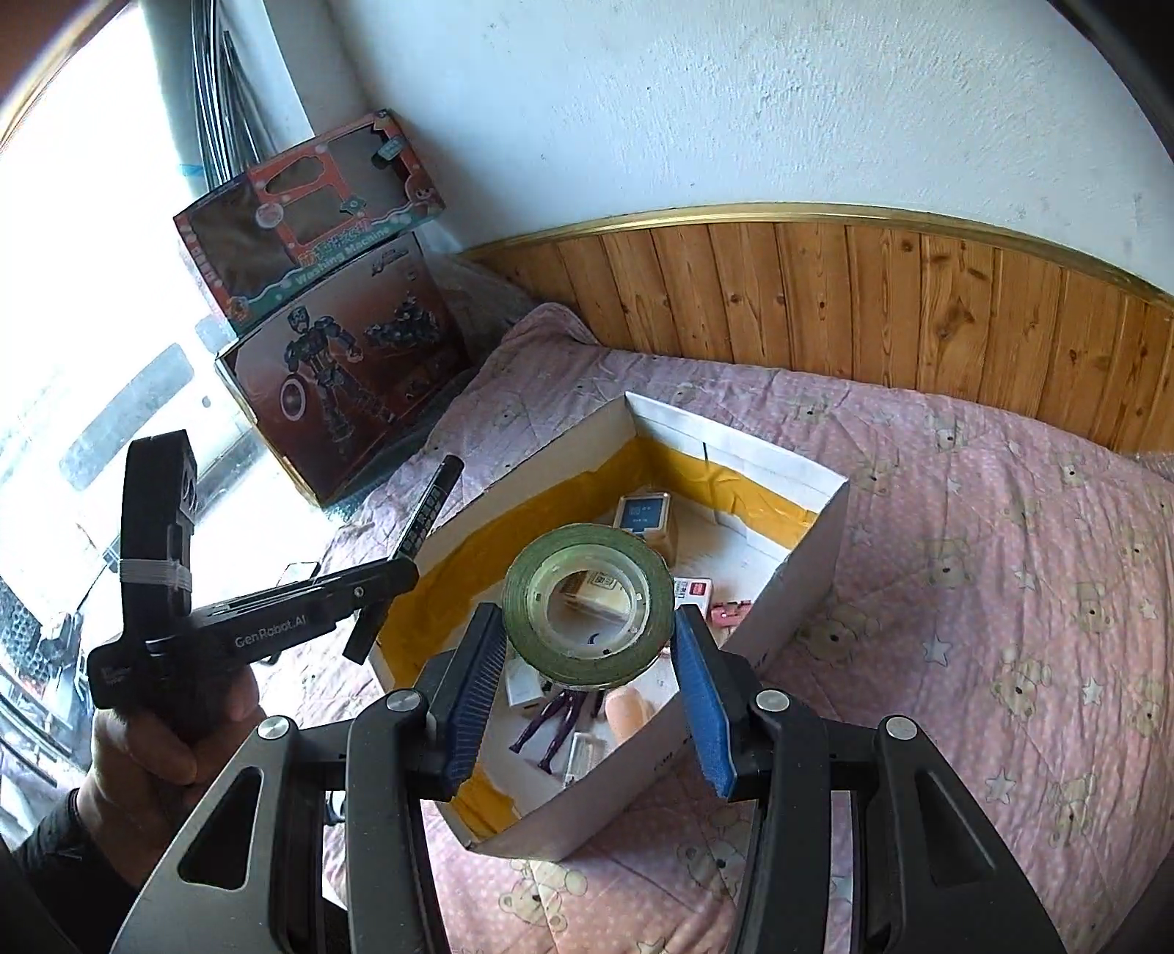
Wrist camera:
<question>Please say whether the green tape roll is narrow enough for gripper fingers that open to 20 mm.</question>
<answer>no</answer>
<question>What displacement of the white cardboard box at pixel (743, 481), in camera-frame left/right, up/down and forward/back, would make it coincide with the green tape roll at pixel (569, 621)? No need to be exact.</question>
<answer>left by 139 mm, down by 120 mm, forward by 41 mm</answer>
